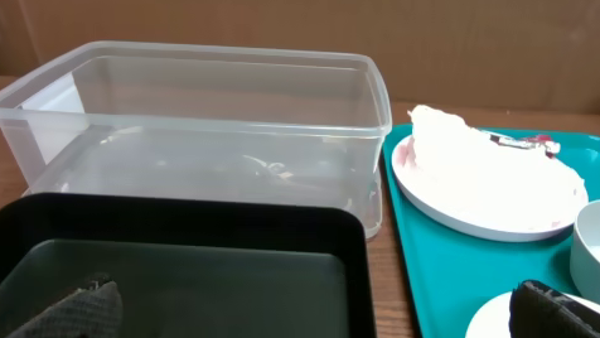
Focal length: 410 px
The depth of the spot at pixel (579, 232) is 31cm.
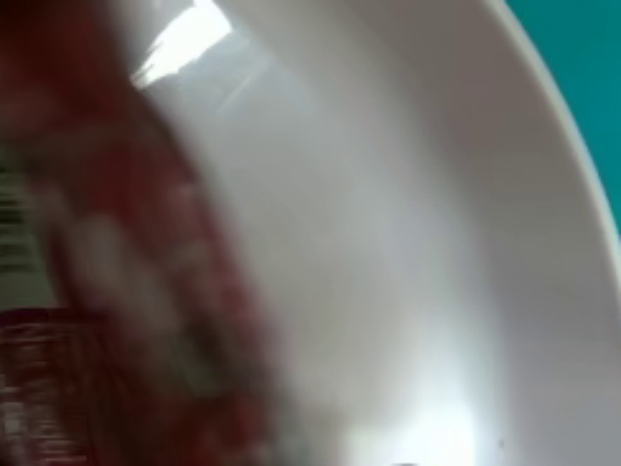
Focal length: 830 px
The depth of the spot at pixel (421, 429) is 12cm.
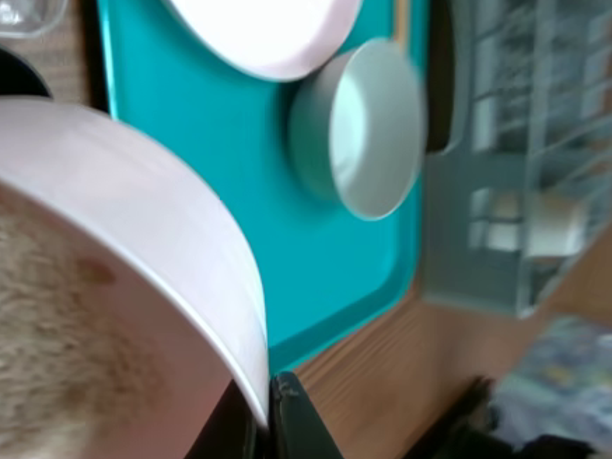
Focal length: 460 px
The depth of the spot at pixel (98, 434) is 13cm.
